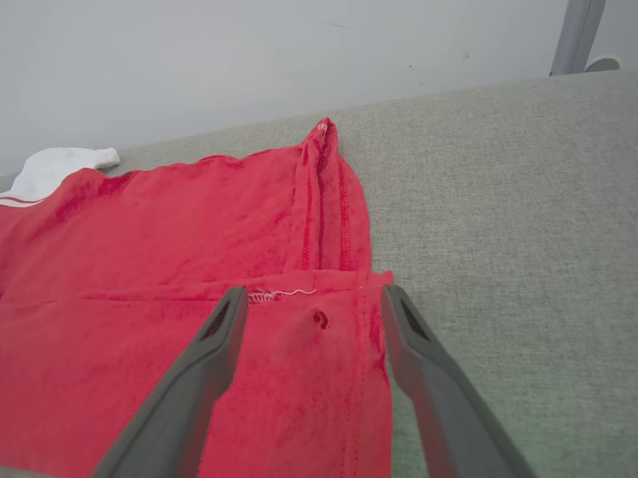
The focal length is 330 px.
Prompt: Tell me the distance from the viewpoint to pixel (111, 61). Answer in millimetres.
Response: 450 mm

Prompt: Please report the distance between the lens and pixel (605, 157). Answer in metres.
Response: 0.197 m

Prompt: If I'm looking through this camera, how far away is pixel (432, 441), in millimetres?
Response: 68 mm

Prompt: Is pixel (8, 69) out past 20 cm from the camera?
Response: yes

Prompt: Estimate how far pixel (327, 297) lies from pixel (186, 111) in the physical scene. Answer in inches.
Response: 18.6 in

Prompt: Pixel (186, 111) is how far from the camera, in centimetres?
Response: 50.9 cm

